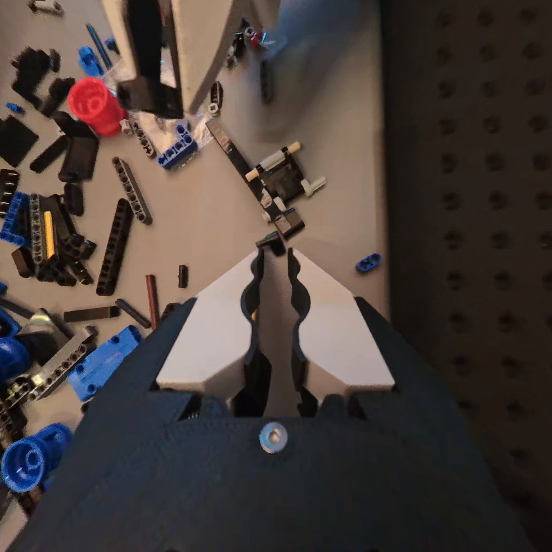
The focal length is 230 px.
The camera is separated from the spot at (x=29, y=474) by 151 mm.
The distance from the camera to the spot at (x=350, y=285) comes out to 150 mm.
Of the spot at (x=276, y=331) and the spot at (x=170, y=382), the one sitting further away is the spot at (x=276, y=331).
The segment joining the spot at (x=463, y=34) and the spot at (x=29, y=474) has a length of 380 mm.
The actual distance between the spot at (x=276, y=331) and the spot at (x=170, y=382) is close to 95 mm.
